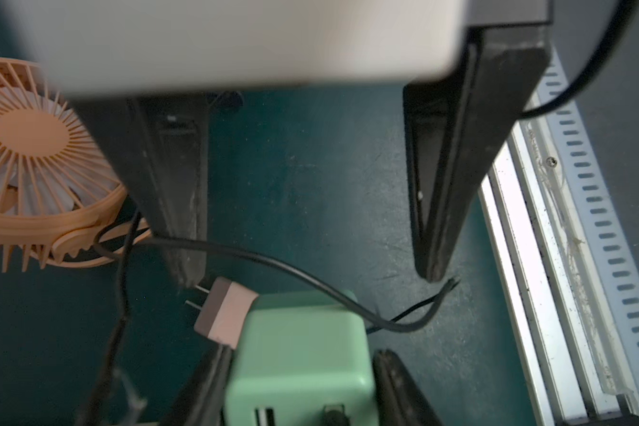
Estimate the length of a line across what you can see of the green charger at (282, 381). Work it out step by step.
Physical size ≈ 3.6 cm
Edge pixels: (227, 386), (372, 374)
Size in pixels = √((372 − 227)² + (386 − 374)²) = 145 px
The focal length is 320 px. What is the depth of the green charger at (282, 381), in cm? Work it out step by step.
Distance from the camera = focal length × physical size ÷ size in pixels = 320 × 3.6 ÷ 145 = 7.9 cm
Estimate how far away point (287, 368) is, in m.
0.080
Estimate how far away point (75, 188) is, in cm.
20.6
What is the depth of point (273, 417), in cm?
7.8
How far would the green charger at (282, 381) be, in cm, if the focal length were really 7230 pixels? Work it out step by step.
Distance from the camera = focal length × physical size ÷ size in pixels = 7230 × 3.6 ÷ 145 = 179.5 cm
